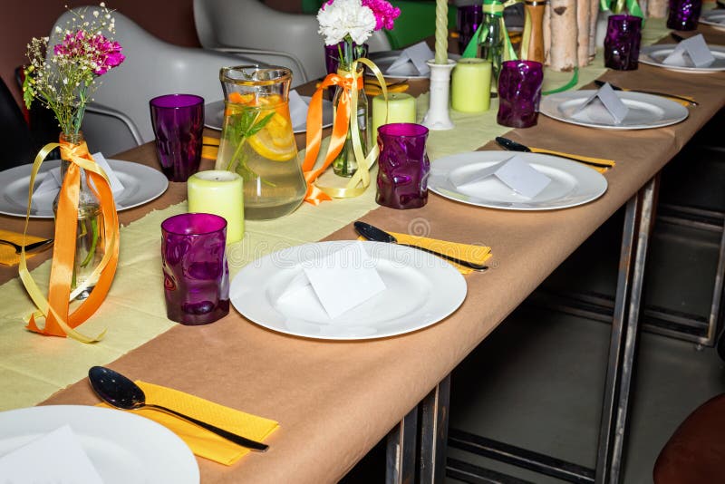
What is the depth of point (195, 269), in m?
0.855
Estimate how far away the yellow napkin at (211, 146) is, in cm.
145.2
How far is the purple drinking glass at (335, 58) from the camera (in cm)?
162.1
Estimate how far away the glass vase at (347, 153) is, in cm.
133.5
